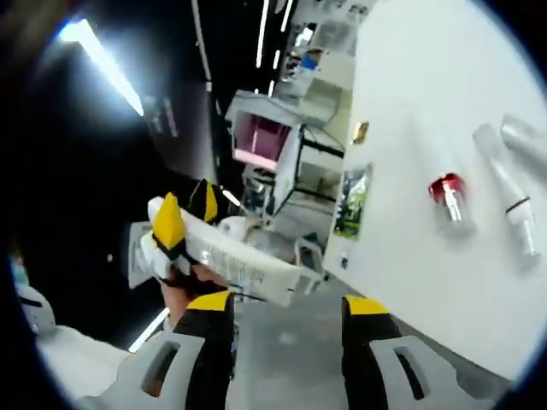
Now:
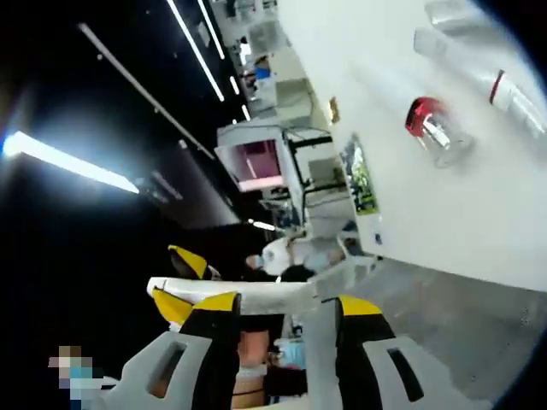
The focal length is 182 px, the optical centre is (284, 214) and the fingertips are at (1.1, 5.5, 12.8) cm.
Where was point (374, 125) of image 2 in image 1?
[395, 167]
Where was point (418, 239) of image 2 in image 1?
[384, 281]
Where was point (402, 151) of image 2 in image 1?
[410, 203]
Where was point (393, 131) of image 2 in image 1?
[411, 183]
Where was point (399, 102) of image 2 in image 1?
[436, 167]
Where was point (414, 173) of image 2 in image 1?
[410, 226]
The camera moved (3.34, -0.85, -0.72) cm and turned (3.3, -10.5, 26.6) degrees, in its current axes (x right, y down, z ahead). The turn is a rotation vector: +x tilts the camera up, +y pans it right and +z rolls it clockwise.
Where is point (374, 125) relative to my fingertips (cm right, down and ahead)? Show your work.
Same point in image 1: (395, 167)
Lens distortion: large, but it has little effect on this depth
Corrected for the turn = (395, 167) rotated by (-3.3, 10.5, -26.6) degrees = (406, 115)
Shift in x = 406 − 374 = 32 px
Pixels from centre = 406 − 284 = 122 px
Depth = (focal length × move right − pixels from centre × move ahead) ÷ shift = (182 × 3.34 − 122 × (-0.72)) ÷ 32 = (607.88 − (-87.84)) ÷ 32 = 695.72 ÷ 32 = 21.7 cm
Right of the camera ≈ 13.0 cm
Down from the camera ≈ -12.9 cm
From the fingertips = (right, down, depth) − fingertips = (13.0, -12.9, 21.7) − (1.1, 5.5, 12.8) = (11.9, -18.4, 8.9) cm
Is that point where the fingertips would close? no
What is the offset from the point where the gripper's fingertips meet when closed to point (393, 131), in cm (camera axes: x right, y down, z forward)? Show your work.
Same point in image 1: (411, 183)
Lens distortion: large, but it has little effect on this depth
Corrected for the turn = (411, 183) rotated by (-3.3, 10.5, -26.6) degrees = (433, 121)
Shift in x = 433 − 393 = 40 px
Pixels from centre = 433 − 284 = 149 px
Depth = (focal length × move right − pixels from centre × move ahead) ÷ shift = (182 × 3.34 − 149 × (-0.72)) ÷ 40 = (607.88 − (-107.28)) ÷ 40 = 715.16 ÷ 40 = 17.9 cm
Right of the camera ≈ 13.5 cm
Down from the camera ≈ -10.3 cm
From the fingertips = (right, down, depth) − fingertips = (13.5, -10.3, 17.9) − (1.1, 5.5, 12.8) = (12.4, -15.8, 5.1) cm
Is that point where the fingertips would close? no
